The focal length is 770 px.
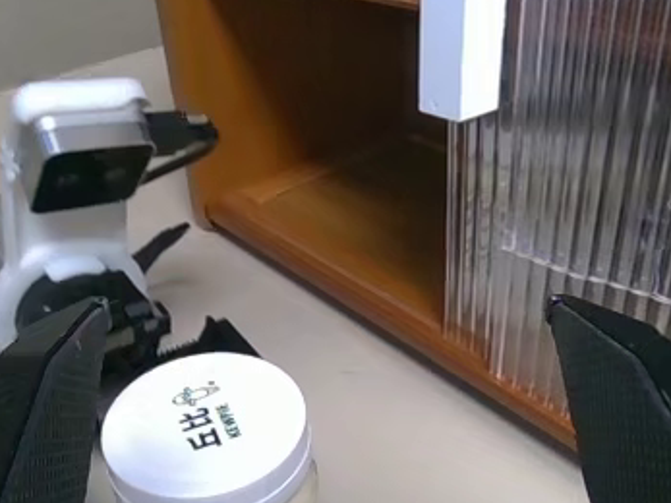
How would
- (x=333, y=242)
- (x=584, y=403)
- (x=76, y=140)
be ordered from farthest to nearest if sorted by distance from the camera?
(x=333, y=242), (x=76, y=140), (x=584, y=403)

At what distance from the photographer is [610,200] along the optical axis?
238 mm

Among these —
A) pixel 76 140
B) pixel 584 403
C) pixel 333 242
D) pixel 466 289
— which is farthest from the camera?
pixel 333 242

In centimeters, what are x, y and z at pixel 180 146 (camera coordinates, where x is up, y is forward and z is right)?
(3.8, 27.4, -5.7)

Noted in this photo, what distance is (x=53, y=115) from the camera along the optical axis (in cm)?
23.3

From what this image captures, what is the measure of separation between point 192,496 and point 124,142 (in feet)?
0.387

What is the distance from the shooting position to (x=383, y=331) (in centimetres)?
36.9

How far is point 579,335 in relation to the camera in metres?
0.104

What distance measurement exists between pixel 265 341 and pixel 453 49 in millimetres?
182

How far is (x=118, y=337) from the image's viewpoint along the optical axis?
259mm

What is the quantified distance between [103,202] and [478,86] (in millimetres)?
131

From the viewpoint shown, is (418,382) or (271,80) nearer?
(418,382)

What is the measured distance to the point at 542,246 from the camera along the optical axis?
0.868ft

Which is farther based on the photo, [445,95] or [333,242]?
[333,242]

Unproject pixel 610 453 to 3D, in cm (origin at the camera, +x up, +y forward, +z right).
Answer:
(-2.4, 9.3, 3.2)

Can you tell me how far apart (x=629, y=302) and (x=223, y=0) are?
0.261m

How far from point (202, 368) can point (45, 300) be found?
8.9cm

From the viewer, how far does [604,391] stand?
0.312 feet

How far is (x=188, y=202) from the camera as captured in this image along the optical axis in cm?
48.6

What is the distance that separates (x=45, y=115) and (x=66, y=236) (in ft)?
0.183

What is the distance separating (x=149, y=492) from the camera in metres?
0.173

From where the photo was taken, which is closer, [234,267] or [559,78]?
[559,78]

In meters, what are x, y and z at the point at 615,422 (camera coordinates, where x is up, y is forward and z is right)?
(-0.020, 0.092, 0.033)
